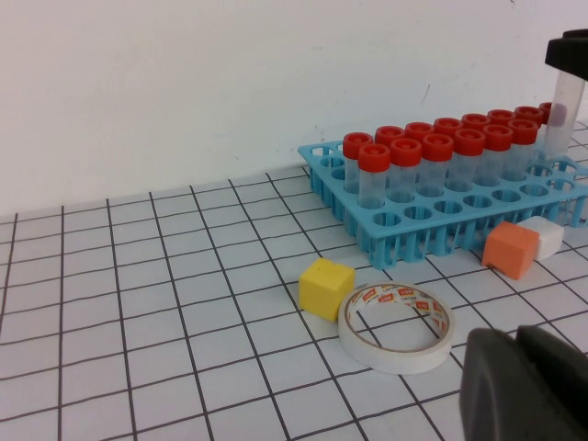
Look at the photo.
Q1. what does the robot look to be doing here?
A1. It seems to be handling capped tubes at a rack, either placing them or taking them out.

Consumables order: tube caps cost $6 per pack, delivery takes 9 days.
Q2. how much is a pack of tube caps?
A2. A pack of tube caps costs $6.

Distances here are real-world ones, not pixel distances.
Q3. How far is the point at (112,281) to the point at (142,192)? Tell me briefly.
A3. Somewhere around 16.8 cm.

Q4. ok so the tape roll @ (395,323) and the point at (248,263), which one is further away from the camera in this shot
Tell me briefly.
A4. The point at (248,263), I'd say.

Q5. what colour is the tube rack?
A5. Light blue

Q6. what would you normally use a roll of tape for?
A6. It's normally used to stick, seal or bind things together.

Q7. For the log: distance between the point at (248,263) and the tape roll @ (395,323)? Tell me briefly.
A7. Close to 15.5 cm.

Q8. Taking depth into account, what's the distance between the point at (277,229) and the point at (406,322)? Tell me briefly.
A8. Estimated: 18.3 cm.

